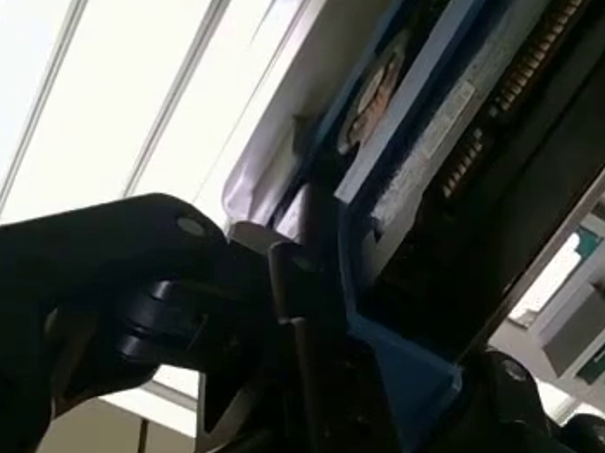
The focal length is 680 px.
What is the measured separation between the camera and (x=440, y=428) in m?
0.113

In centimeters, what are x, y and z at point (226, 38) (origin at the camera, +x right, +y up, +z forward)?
(-2.5, 6.3, 23.8)

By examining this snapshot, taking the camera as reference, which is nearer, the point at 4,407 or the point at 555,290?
the point at 4,407

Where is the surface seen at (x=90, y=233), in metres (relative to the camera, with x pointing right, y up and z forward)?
(-0.029, -0.001, 0.096)

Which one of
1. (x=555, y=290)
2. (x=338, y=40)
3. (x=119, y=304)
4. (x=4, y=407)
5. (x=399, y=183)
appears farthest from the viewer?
(x=555, y=290)

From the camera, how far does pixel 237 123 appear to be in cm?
25.0

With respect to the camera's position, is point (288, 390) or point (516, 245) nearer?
point (288, 390)

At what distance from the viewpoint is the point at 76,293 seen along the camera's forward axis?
0.290 ft

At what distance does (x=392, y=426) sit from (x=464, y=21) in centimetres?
8.5

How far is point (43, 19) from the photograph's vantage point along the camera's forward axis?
0.777 ft

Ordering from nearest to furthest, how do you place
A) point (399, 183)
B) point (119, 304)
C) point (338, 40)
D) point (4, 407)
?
point (4, 407)
point (119, 304)
point (399, 183)
point (338, 40)

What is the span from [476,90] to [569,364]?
178 millimetres

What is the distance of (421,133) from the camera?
0.133 m

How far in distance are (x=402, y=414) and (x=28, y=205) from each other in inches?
7.81

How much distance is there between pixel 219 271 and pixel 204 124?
148 millimetres

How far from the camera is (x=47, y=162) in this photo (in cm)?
25.8

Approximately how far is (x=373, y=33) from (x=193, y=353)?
0.499ft

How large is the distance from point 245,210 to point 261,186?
13mm

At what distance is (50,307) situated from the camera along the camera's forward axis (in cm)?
8.4

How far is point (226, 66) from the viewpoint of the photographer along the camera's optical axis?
241mm

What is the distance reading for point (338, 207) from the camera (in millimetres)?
150

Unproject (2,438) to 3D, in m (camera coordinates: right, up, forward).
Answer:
(-0.029, -0.020, 0.065)

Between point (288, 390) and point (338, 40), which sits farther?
point (338, 40)
